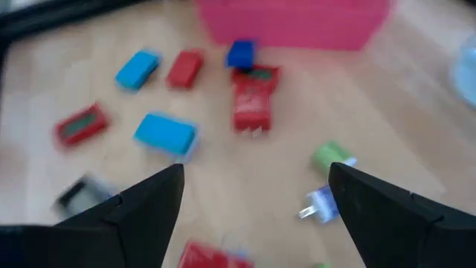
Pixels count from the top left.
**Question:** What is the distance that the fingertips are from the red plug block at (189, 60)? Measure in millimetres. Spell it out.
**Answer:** Two hundred seventy-one millimetres.

